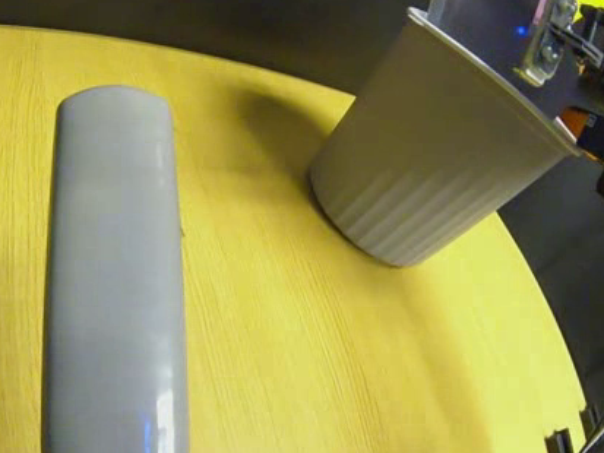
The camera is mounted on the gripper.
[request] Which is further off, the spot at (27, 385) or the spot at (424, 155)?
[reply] spot at (424, 155)
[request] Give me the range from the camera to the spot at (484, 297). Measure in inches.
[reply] 24.0
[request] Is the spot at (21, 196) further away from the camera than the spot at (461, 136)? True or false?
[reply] false
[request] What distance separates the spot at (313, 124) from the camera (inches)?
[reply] 25.1
